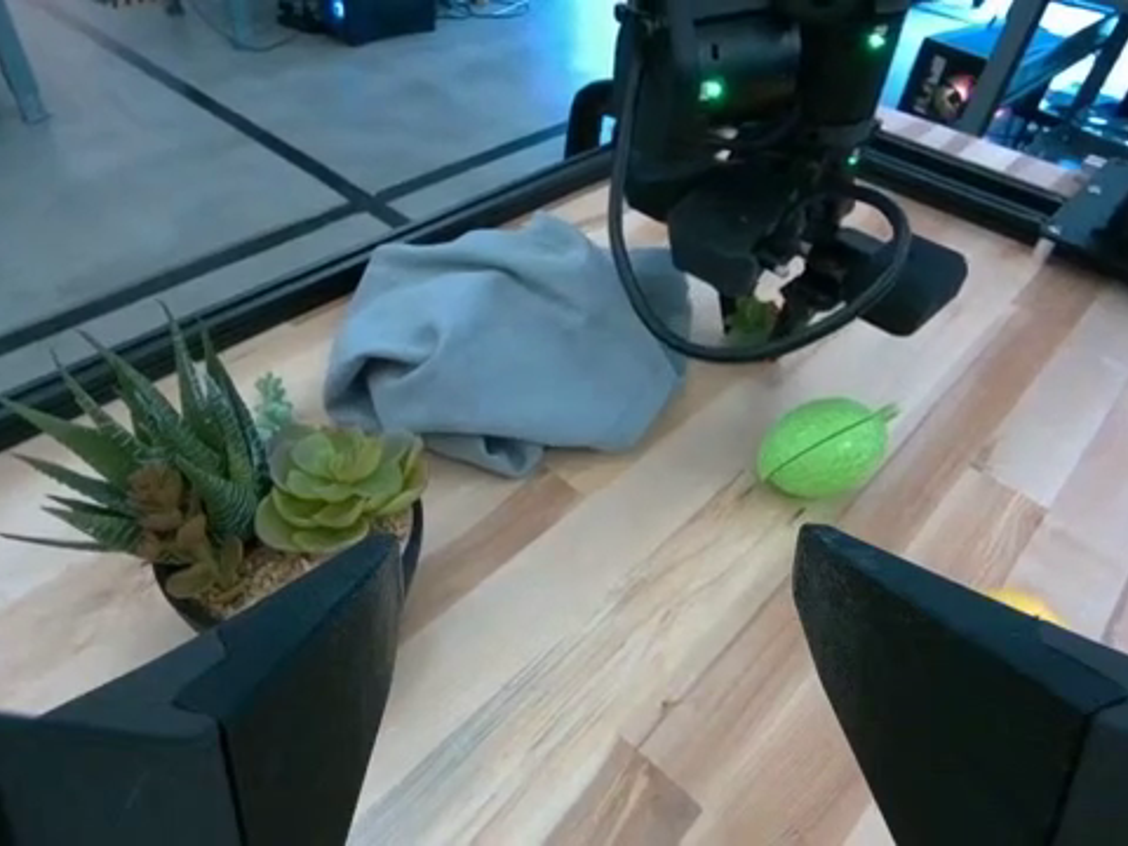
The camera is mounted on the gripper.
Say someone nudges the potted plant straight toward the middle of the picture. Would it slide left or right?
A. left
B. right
B

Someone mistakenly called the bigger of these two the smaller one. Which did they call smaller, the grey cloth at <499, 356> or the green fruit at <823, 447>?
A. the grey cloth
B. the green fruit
A

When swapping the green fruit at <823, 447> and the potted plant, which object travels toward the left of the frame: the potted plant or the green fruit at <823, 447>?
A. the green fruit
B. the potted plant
A

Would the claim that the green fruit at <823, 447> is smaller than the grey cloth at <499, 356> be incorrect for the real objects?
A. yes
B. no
B

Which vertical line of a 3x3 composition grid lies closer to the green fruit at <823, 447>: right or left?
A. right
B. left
A

